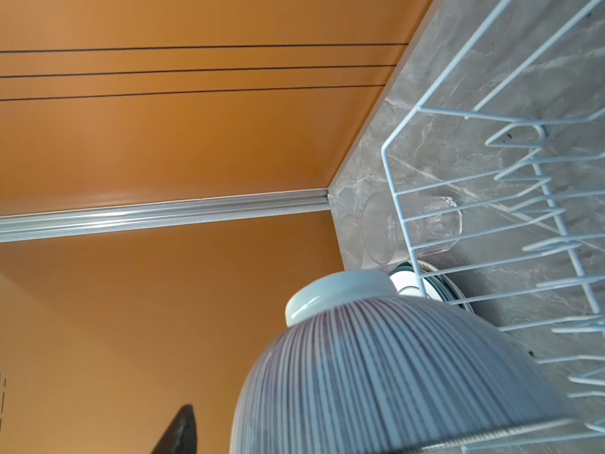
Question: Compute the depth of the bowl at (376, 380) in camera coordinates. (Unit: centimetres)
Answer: 8.0 centimetres

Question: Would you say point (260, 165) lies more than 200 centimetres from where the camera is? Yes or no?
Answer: No

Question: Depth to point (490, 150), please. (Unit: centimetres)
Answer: 36.4 centimetres

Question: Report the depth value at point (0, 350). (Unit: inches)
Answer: 22.3 inches

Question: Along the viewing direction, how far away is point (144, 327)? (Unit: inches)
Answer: 25.7 inches

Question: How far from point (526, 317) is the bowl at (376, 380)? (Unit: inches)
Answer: 12.9 inches

